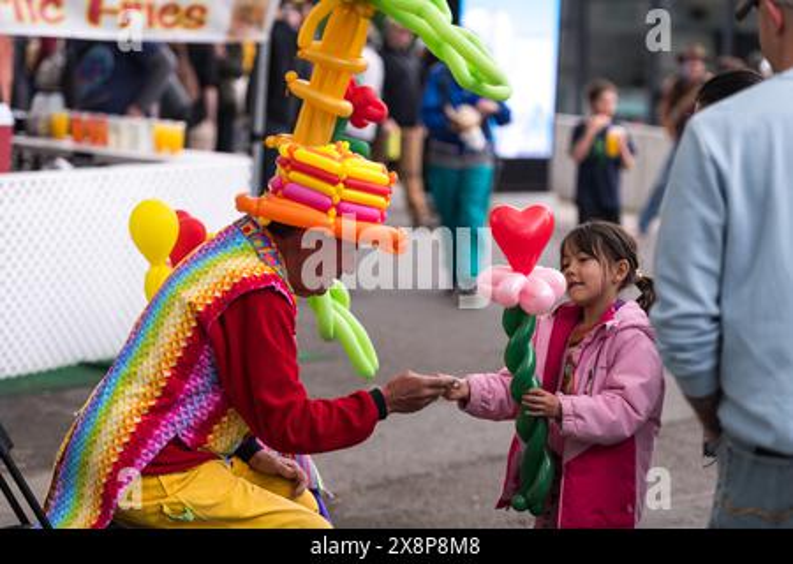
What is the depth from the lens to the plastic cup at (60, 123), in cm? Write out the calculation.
Opposite edges: (59, 111), (59, 139)
Real span across the view: about 16.9 cm
Apparent span = 139 - 111 = 28 px
Focal length: about 1630 px
Depth = focal length * real span / apparent span = 1630 * 16.9 / 28 = 983.8 cm
